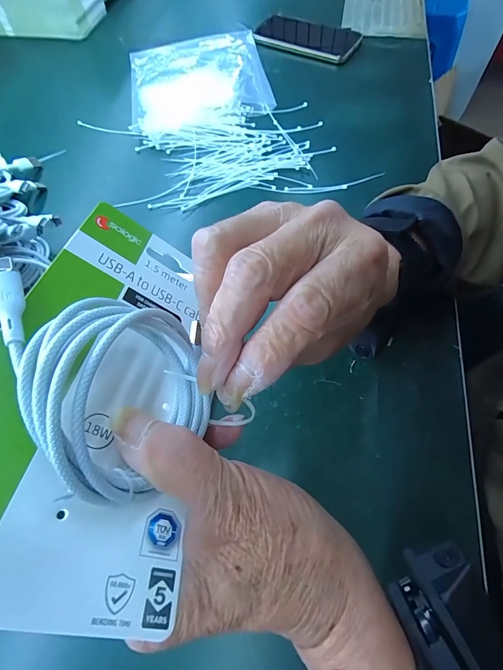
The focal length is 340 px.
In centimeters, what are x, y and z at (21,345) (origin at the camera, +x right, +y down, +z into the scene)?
(-8.4, 0.3, 12.6)

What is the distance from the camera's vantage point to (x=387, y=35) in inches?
19.97

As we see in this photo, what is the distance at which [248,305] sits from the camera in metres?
0.135

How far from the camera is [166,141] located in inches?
17.07

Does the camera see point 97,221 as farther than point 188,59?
No

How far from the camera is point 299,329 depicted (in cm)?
13.1

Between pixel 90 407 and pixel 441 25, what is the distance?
1.325 metres

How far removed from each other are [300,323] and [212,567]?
100 millimetres

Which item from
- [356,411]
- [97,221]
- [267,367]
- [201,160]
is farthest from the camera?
[201,160]

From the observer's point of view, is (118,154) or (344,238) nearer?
(344,238)

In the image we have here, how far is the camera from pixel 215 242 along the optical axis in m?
0.139

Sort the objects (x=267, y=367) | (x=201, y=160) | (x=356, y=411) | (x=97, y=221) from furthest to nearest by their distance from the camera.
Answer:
(x=201, y=160), (x=356, y=411), (x=97, y=221), (x=267, y=367)

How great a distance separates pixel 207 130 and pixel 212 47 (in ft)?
0.658

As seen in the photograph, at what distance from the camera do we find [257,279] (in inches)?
5.20

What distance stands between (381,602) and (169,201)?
0.399m

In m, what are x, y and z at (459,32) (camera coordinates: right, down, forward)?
(0.591, -0.860, 0.921)

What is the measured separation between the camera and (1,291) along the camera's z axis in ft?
0.431

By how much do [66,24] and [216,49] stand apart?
0.266m

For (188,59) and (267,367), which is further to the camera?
(188,59)

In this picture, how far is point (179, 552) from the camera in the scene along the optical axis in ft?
0.469

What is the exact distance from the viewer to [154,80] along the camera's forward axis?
19.08 inches

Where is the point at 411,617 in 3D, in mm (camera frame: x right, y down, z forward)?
(77, 136, 171)

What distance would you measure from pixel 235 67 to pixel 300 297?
0.496m
